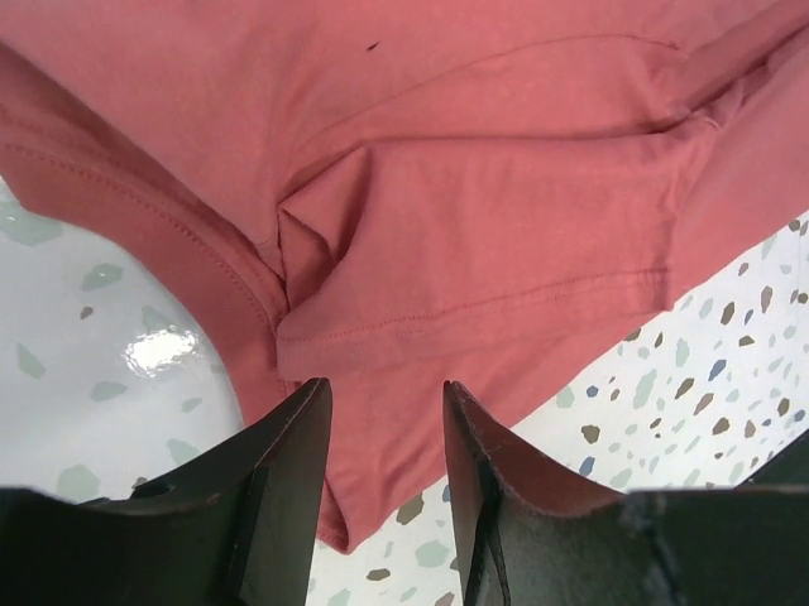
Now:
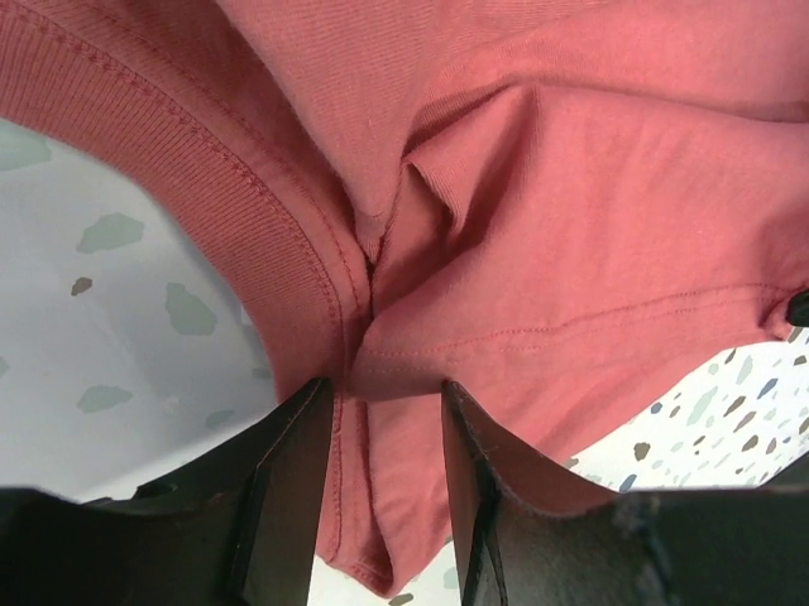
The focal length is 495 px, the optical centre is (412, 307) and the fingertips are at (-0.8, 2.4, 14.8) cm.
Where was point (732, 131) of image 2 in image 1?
[550, 152]
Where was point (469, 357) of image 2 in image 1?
[365, 341]
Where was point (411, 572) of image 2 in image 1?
[365, 531]
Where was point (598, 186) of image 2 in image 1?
[444, 206]
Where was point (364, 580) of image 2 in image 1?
[330, 541]
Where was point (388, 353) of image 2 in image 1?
[299, 340]
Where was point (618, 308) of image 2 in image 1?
[496, 297]
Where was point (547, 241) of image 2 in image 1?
[407, 250]
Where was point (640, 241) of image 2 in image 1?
[501, 244]
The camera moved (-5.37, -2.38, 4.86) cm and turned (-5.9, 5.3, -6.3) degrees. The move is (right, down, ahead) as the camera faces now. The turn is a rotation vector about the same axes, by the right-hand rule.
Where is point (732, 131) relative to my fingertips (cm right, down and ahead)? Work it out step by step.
Match in image 1: (550, 152)
Lens distortion: small
Without the rotation = (550, 152) rotated by (5.9, -5.3, 6.3) degrees = (525, 112)
Parallax in x = 525 − 732 = -207 px
Pixels from centre = 525 − 412 = 113 px
Depth = (focal length × move right − pixels from centre × move ahead) / parallax = (495 × (-5.37) − 113 × 4.86) / (-207) = (-2658.15 − 549.18) / (-207) = -3207.33 / (-207) = 15.5 cm
Right of the camera ≈ 10.2 cm
Down from the camera ≈ -5.6 cm
Offset = (right, down, depth) − fingertips = (10.2, -5.6, 15.5) − (-0.8, 2.4, 14.8) = (11.0, -8.0, 0.7) cm
If I closed now, would that point be between the fingertips? no
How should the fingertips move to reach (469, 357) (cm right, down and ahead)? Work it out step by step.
Match in image 1: (365, 341)
Lens distortion: small
Without the rotation = (365, 341) rotated by (5.9, -5.3, 6.3) degrees = (318, 282)
Parallax in x = 318 − 469 = -151 px
Pixels from centre = 318 − 412 = -94 px
Depth = (focal length × move right − pixels from centre × move ahead) / parallax = (495 × (-5.37) − (-94) × 4.86) / (-151) = (-2658.15 − (-456.84)) / (-151) = -2201.31 / (-151) = 14.6 cm
Right of the camera = (x − centre x) × depth / focal length = (469 − 412) × 14.6 / 495 = 1.7 cm
Down from the camera = (y − centre y) × depth / focal length = (357 − 307) × 14.6 / 495 = 1.5 cm
Offset = (right, down, depth) − fingertips = (1.7, 1.5, 14.6) − (-0.8, 2.4, 14.8) = (2.5, -0.9, -0.2) cm
If I closed now, would that point be between the fingertips? maybe
